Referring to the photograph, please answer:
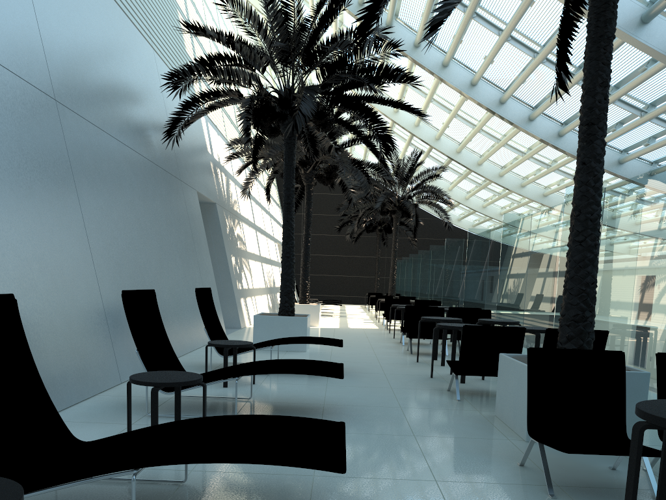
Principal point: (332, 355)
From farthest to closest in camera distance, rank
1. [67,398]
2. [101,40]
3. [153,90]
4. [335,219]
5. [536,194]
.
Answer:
[335,219], [536,194], [153,90], [101,40], [67,398]

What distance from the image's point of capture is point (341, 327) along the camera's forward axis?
16.6 m

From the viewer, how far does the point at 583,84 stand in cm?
510

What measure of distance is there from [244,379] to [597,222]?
4.45m

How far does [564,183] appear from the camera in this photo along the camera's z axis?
66.2 ft

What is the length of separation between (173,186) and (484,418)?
7811 millimetres

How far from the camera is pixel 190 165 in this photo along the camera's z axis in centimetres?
1248

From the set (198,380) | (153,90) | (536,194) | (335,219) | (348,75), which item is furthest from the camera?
(335,219)

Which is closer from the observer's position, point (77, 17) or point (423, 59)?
point (77, 17)

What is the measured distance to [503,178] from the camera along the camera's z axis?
2220cm

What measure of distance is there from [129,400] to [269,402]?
183cm

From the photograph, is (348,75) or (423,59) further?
(423,59)

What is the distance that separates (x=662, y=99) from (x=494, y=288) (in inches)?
230

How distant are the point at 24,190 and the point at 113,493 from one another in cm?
351

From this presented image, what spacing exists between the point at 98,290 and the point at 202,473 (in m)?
3.73

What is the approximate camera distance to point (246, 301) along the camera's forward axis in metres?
16.4

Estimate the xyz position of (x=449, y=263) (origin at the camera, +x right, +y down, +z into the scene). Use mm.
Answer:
(3268, -2562, 15872)

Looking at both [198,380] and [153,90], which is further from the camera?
[153,90]

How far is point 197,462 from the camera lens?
2593 millimetres

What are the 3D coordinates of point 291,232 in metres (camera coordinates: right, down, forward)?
(-0.79, -2.35, 10.82)

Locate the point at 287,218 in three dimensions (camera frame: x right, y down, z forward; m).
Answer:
(-0.86, -2.60, 10.77)

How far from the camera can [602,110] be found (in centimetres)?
501

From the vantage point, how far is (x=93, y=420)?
5.04 meters
